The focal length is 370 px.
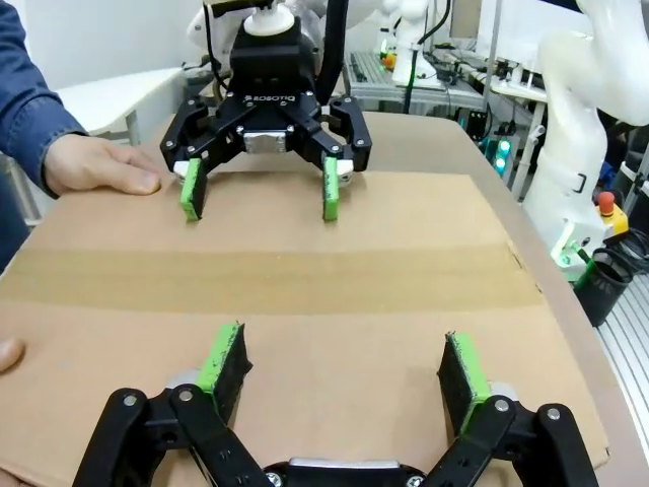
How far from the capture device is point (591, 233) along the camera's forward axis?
54.9 centimetres

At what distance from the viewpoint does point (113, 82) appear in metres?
1.039

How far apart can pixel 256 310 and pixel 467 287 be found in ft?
0.372

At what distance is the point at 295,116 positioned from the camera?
251 mm

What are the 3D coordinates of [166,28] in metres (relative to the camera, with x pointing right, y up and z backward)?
(-1.059, 1.475, -1.998)

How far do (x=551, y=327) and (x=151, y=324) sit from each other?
0.207 m

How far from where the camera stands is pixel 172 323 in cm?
16.7

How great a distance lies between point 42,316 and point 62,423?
74 millimetres

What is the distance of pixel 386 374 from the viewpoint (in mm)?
151

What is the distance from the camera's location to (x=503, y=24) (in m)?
1.325

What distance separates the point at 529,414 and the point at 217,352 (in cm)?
10.4

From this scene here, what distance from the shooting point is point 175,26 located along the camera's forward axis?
2085 millimetres

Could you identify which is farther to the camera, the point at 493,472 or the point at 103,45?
the point at 103,45

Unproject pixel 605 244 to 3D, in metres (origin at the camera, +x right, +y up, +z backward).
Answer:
(0.581, 0.011, -0.606)

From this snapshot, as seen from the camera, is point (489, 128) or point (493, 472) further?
point (489, 128)

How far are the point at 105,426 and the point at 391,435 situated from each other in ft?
0.331

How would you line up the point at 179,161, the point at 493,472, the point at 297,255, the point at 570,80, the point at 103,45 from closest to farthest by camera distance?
the point at 493,472
the point at 297,255
the point at 179,161
the point at 570,80
the point at 103,45

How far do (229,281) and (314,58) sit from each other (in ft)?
0.710

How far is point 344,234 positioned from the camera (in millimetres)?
225

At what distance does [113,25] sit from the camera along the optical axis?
4.956 ft

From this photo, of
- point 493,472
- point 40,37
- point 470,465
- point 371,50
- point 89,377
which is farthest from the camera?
point 371,50

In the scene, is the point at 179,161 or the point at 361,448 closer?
the point at 361,448

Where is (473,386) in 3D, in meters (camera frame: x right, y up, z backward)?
(0.047, -0.043, -0.105)
